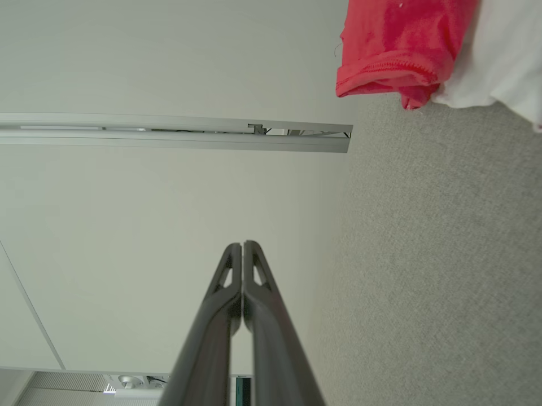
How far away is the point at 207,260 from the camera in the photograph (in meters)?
0.84

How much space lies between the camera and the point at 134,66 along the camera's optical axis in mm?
618

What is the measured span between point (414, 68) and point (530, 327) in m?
0.14

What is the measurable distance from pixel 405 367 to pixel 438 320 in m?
0.06

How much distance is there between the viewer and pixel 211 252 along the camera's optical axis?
2.727 ft

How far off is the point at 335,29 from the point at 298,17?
81 mm

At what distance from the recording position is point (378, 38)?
191mm

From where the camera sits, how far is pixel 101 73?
2.024ft

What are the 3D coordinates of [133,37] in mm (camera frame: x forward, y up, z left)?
(594, 360, 298)

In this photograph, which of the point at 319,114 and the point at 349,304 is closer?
the point at 349,304

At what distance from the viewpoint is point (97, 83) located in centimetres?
62.5

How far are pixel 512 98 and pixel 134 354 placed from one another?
1241 millimetres

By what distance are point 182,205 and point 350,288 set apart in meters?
0.55

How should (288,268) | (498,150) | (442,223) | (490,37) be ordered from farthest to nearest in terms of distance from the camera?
(288,268) → (442,223) → (498,150) → (490,37)

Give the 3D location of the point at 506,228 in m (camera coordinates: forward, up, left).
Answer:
(0.157, -0.014, -0.124)

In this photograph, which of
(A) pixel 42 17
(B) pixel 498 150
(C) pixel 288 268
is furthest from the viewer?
(C) pixel 288 268

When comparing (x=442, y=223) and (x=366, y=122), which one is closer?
(x=442, y=223)

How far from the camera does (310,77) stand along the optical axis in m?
0.66

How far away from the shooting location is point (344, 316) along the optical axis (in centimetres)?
36.9

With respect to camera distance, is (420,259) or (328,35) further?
(328,35)

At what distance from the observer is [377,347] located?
273 millimetres

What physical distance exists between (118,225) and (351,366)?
0.71 meters

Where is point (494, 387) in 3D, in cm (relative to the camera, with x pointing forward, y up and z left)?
(15.3, -10.2, -12.3)
